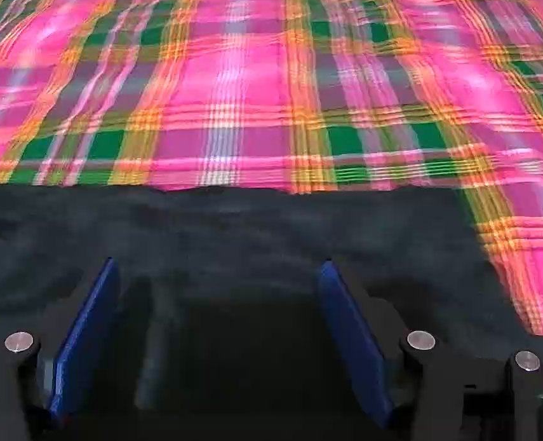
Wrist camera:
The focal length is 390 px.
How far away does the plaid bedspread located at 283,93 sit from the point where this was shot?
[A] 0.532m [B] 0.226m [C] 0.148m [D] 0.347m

D

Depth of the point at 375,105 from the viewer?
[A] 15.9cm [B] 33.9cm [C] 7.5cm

B

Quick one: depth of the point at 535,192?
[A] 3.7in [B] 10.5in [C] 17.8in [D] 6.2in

B

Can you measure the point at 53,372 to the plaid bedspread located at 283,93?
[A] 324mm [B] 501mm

A

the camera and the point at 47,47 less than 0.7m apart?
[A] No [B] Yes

B

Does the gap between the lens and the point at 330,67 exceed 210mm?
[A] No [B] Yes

B

